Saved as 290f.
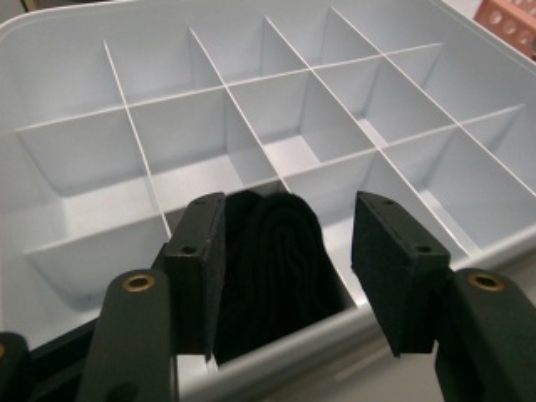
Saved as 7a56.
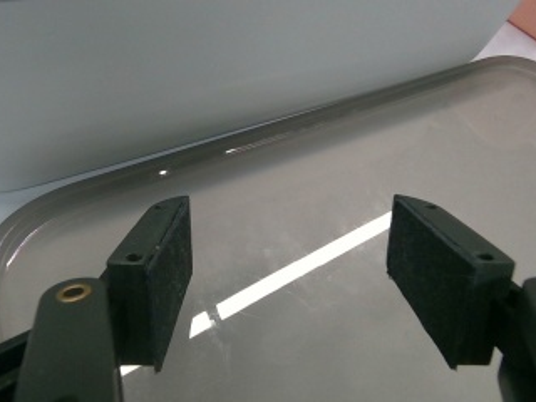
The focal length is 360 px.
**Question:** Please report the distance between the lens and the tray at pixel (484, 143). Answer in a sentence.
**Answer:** Looking through the camera, the tray at pixel (484, 143) is about 18.9 centimeters away.

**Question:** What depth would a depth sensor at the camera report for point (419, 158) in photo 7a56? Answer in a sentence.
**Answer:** The picture puts point (419, 158) in photo 7a56 at a depth of 17.7 centimeters.

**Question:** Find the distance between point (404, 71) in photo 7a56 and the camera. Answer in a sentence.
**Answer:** From where the picture was taken, point (404, 71) in photo 7a56 is about 19.4 centimeters away.

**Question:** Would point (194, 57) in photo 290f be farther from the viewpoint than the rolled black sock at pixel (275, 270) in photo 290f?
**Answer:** yes

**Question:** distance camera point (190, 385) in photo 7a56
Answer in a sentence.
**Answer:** Point (190, 385) in photo 7a56 lies at roughly 10.9 centimeters from the camera.

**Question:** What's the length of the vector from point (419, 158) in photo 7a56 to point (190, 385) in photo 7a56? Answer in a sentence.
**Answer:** Point (419, 158) in photo 7a56 and point (190, 385) in photo 7a56 sit about 14.0 centimeters from each other.

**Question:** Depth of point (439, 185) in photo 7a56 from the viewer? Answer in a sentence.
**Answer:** Relative to the camera, point (439, 185) in photo 7a56 sits at a depth of 16.9 centimeters.

